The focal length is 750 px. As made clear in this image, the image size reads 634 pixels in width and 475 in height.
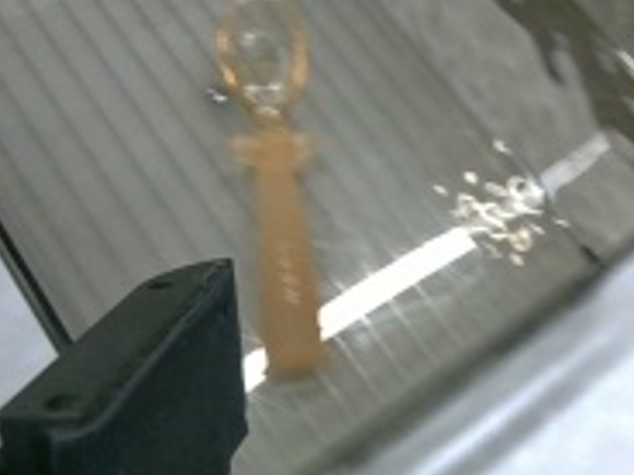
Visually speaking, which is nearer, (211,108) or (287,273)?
(287,273)

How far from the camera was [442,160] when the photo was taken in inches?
10.28

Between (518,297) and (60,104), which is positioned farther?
(60,104)

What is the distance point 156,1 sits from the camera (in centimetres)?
28.5

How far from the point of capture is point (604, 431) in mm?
223

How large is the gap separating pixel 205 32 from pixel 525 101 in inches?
4.64

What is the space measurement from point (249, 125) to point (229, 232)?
41mm

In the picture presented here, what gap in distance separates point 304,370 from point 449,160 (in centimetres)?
9.1

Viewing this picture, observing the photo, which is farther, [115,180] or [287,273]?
[115,180]

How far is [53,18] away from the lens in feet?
0.918

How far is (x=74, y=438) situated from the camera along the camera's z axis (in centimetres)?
6.6

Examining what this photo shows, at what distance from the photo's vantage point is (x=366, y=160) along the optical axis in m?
0.260

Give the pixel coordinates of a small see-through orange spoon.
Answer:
(270, 180)

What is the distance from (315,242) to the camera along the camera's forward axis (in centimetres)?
24.7

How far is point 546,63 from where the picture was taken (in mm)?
220

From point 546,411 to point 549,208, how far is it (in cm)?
7.2

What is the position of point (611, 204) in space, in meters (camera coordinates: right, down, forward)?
(0.093, -0.011, 0.226)

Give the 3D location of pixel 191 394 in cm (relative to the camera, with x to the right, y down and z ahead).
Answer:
(-1.3, 1.7, 8.6)
